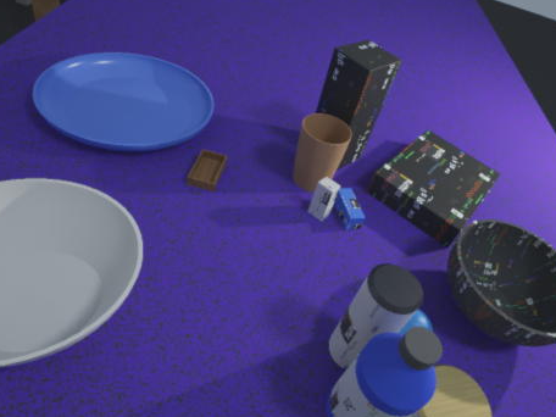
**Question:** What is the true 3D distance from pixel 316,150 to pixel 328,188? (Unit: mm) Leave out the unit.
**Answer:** 57

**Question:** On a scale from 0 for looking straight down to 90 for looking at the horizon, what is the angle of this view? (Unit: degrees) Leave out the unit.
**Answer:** 45

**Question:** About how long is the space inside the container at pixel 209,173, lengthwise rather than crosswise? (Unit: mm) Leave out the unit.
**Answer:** 61

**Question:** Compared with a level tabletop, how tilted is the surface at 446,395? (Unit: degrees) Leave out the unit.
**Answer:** 0

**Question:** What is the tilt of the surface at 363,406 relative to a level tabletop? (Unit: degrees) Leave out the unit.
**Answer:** 90

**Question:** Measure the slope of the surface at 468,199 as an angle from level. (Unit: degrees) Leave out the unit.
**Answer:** 0

